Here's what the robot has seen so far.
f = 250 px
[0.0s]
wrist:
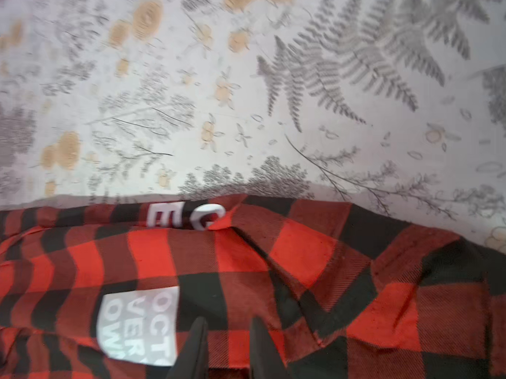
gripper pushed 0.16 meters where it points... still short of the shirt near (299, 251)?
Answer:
no
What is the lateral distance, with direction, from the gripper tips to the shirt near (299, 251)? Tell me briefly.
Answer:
About 0.051 meters to the right.
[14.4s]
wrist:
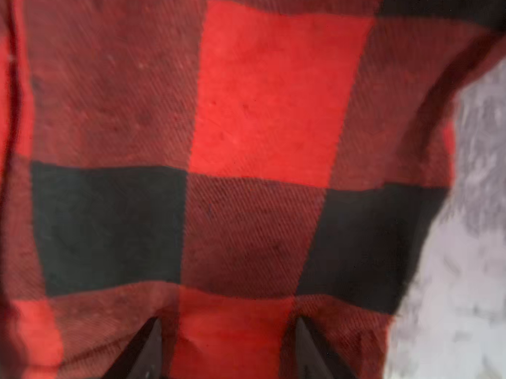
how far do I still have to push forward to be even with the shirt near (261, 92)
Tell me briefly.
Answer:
Approximately 0.022 meters.
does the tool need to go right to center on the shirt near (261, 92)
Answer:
yes
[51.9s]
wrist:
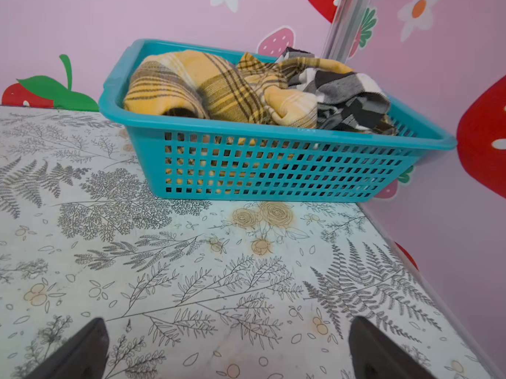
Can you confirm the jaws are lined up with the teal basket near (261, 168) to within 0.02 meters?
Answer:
no
